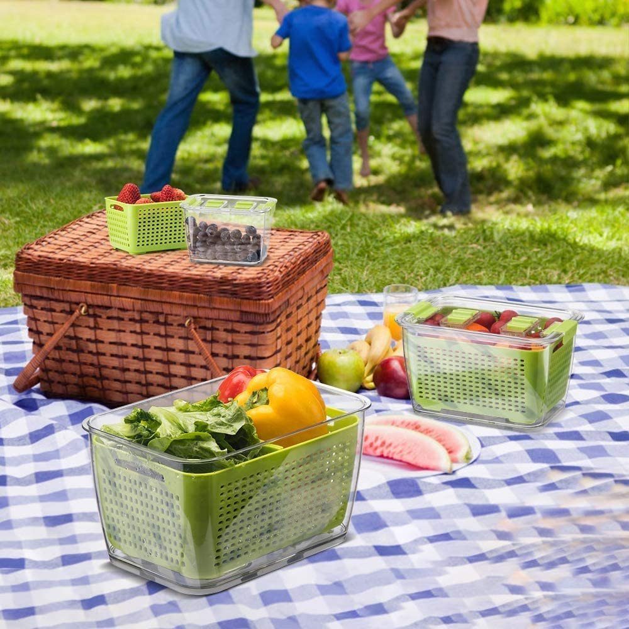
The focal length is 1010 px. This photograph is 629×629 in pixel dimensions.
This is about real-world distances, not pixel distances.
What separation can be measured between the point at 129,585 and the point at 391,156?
6.01 metres

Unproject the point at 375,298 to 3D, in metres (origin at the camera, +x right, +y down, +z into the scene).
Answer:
(0.26, -0.07, 4.35)

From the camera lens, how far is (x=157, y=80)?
10266 mm

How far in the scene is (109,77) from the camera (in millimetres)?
10289

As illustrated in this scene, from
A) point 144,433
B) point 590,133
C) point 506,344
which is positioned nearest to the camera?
point 144,433

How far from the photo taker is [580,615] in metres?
2.19

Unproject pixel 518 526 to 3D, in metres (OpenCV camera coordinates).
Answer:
(0.52, 0.54, 2.54)

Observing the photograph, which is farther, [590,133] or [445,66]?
[590,133]

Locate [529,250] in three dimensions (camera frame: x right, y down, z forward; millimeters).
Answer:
(1141, -342, 5348)

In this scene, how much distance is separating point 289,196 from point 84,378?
12.5 ft

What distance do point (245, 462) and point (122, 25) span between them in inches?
469

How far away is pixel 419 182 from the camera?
733 cm

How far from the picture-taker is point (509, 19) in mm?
16938

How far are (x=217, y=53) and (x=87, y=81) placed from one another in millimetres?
4450

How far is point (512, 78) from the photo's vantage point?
1005cm

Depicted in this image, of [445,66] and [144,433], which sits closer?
[144,433]

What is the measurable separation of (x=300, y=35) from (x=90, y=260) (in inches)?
149

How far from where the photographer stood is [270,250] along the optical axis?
3283 millimetres

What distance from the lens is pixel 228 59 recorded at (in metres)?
6.25

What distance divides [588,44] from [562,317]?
9.76 metres

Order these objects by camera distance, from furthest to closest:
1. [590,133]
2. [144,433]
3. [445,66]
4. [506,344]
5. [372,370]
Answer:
[590,133], [445,66], [372,370], [506,344], [144,433]

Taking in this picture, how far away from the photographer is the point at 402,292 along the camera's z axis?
382 centimetres
